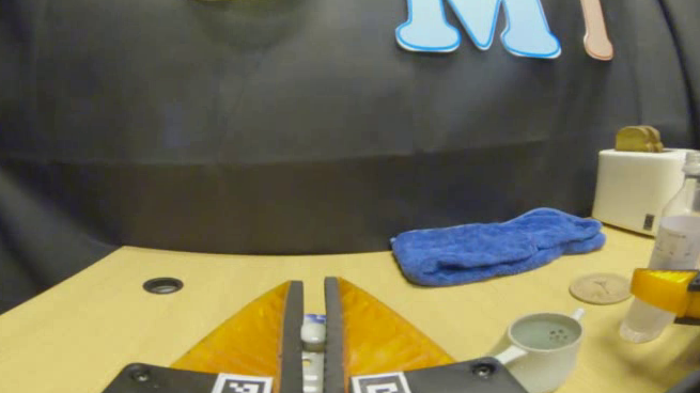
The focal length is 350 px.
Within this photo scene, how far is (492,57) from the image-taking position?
556 millimetres

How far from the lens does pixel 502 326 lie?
342mm

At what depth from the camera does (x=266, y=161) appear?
0.539m

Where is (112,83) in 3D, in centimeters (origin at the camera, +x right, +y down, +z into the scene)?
(-40.9, -20.3, 45.4)

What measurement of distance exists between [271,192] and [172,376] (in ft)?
1.669

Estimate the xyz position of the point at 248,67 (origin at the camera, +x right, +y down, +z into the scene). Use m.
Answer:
(-0.164, -0.234, 0.498)

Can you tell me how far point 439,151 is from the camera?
22.88 inches

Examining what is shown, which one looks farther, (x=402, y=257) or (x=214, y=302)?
(x=402, y=257)

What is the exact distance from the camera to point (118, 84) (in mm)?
457

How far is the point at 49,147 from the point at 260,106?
426mm

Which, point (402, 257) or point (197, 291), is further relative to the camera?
point (402, 257)

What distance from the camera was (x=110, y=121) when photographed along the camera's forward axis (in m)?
0.470

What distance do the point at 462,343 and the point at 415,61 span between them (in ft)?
1.610

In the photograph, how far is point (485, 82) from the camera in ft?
1.856

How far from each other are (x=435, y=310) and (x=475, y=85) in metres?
0.434

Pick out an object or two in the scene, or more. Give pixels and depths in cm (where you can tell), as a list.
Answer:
- round coaster [599,287]
- small teapot lid [314,335]: 8.8 cm

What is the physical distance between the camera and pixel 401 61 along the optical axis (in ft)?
1.754

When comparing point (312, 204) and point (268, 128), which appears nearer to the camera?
point (268, 128)
